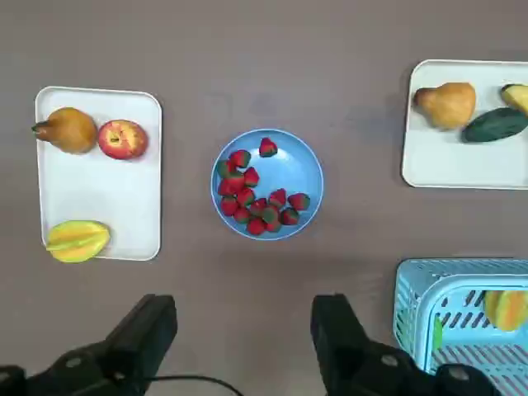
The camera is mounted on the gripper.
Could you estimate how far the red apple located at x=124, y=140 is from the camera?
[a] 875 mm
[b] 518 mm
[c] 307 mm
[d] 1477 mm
[b] 518 mm
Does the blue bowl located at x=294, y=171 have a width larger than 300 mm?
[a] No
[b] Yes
[a] No
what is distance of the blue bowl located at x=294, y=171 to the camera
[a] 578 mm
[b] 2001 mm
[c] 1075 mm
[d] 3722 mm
[a] 578 mm
